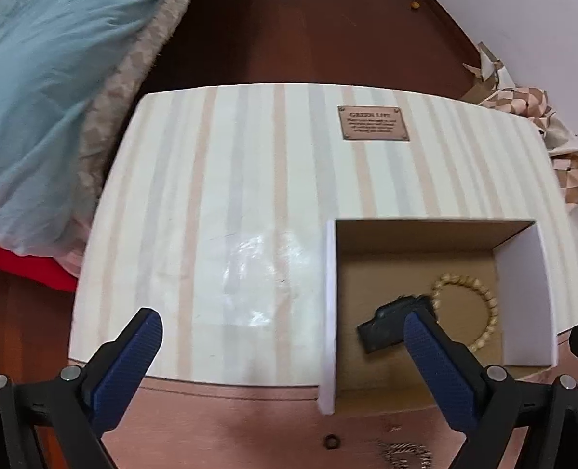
Tell me the distance between pixel (400, 275) and pixel (63, 347). (Unit: inches) A rough figure will do. Just the number.
=> 35
How far does the camera sit from pixel (136, 167)? (Unit: inches) A rough figure will do. Just the number.
=> 11
Can you see whether pixel (400, 275) or pixel (341, 155) is farther from the camera?
=> pixel (341, 155)
Estimate the real-world distance between pixel (136, 167) and pixel (248, 213). (Unit: inches) A rough figure will do. Just the number.
=> 6
Let me know the depth of pixel (301, 5). (Unit: inches) A rough figure will do. Just the number.
=> 45
As seen in the photo, which lies farther from the camera: pixel (248, 213) or pixel (106, 156)?
=> pixel (106, 156)
How far is pixel (63, 347) from me, looking through this camera? (Unit: inches) A rough figure will do. Just the number.
=> 25
Kindly provide the distance between pixel (301, 5) and pixel (106, 156). (Unit: inches) A rough figure will do. Just the number.
=> 52
